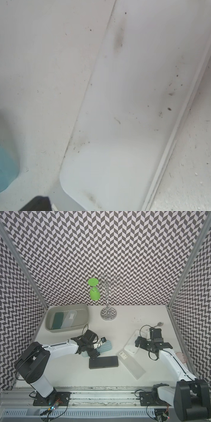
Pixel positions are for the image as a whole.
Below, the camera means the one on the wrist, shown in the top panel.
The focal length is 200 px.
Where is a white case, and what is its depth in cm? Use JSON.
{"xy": [148, 86], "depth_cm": 16.0}
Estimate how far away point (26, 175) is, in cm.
24.7
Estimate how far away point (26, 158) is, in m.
0.249
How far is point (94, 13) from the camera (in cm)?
22.0
